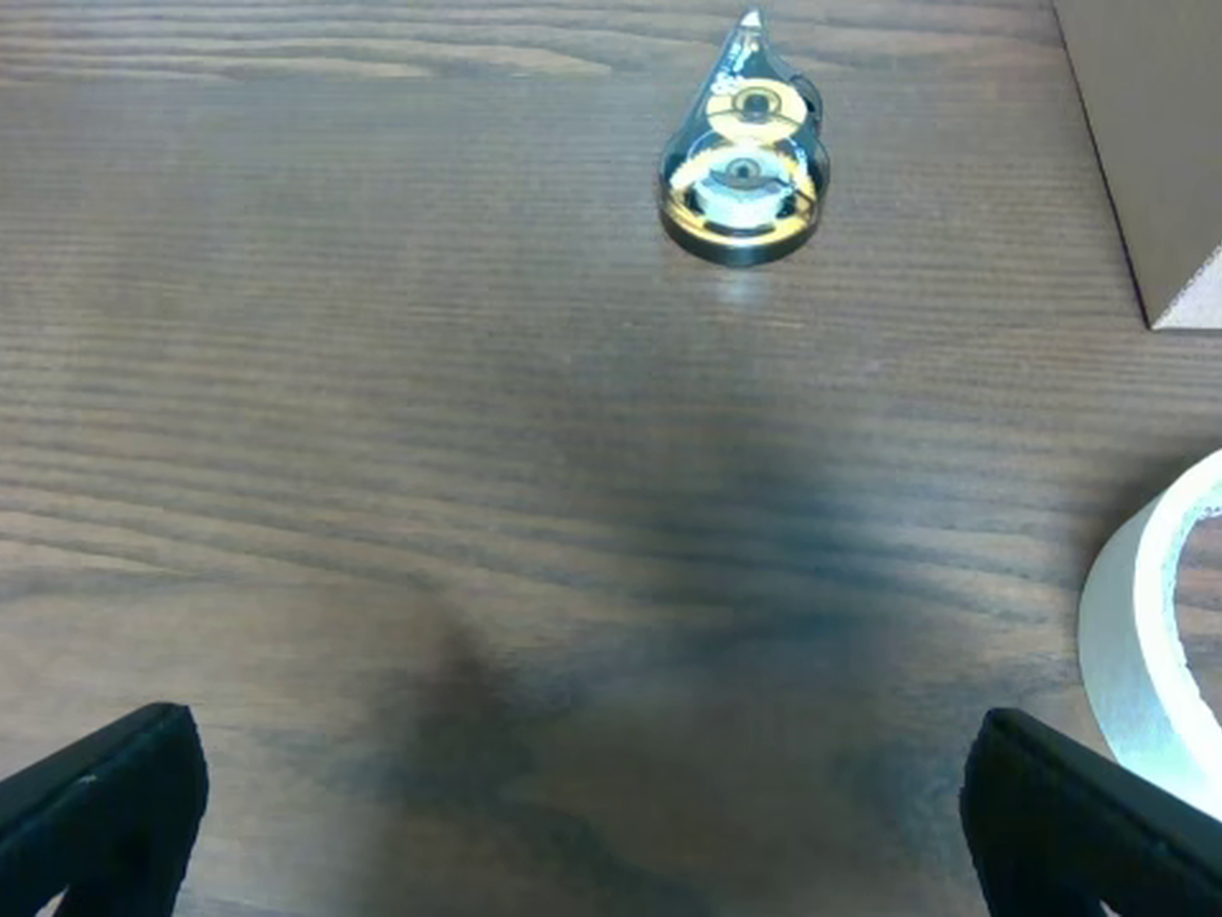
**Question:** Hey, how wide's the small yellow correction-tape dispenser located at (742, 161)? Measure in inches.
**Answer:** 1.7

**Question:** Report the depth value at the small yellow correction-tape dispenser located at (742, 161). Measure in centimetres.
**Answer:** 22.7

